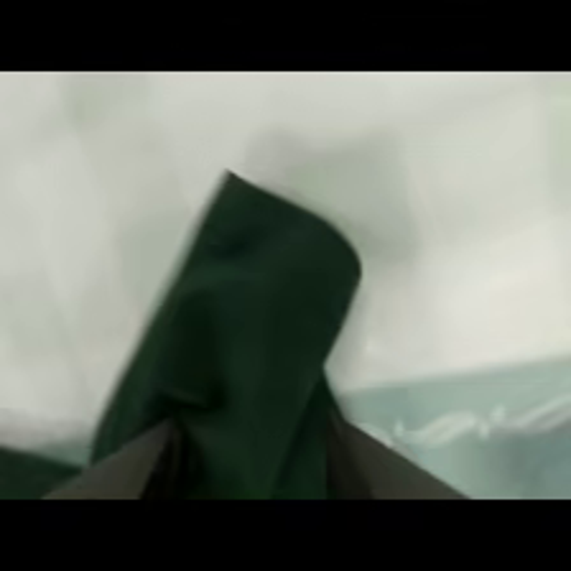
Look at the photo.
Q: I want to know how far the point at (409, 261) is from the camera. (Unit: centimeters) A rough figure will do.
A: About 19 cm.
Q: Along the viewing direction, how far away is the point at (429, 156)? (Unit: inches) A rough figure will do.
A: Somewhere near 7 in.
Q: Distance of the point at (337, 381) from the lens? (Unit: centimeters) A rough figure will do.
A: Roughly 22 cm from the viewpoint.
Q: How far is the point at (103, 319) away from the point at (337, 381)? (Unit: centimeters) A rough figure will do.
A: I'd say 11 cm.
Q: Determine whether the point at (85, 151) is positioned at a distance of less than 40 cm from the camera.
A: yes
